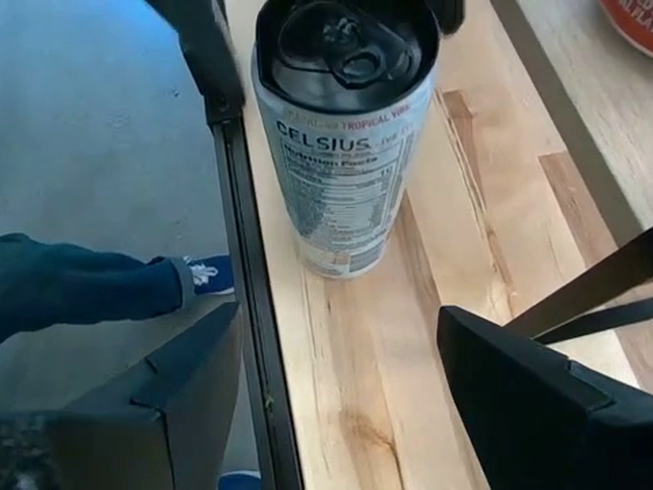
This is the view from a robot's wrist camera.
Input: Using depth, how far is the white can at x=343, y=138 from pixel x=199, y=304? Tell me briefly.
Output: 107 cm or so.
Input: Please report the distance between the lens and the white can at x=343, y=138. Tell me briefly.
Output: Roughly 13 cm from the viewpoint.
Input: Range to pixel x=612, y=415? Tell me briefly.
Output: Roughly 6 cm.
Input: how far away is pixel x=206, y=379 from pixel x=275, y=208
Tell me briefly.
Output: 22 cm
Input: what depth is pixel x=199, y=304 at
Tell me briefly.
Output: 113 cm.
